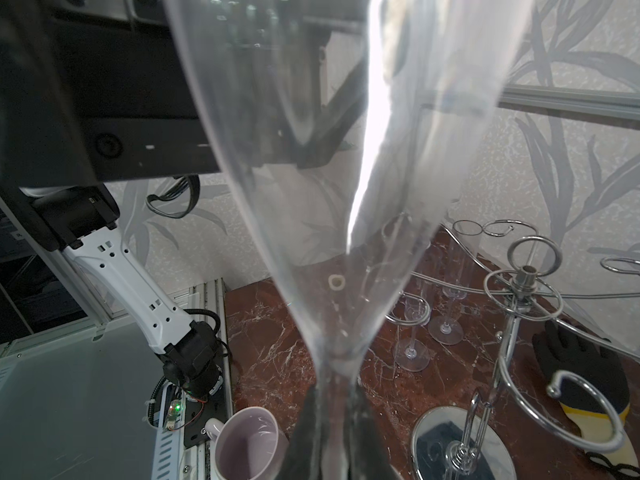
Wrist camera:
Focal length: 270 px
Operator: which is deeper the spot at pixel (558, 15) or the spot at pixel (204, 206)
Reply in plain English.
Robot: That's the spot at pixel (204, 206).
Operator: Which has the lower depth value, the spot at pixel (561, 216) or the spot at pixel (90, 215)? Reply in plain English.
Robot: The spot at pixel (90, 215) is the nearer one.
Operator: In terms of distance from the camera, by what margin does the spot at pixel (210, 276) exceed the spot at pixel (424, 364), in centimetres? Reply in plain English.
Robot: The spot at pixel (210, 276) is farther by 28.8 cm.
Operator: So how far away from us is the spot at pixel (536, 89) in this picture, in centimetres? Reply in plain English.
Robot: Depth: 52.6 cm.
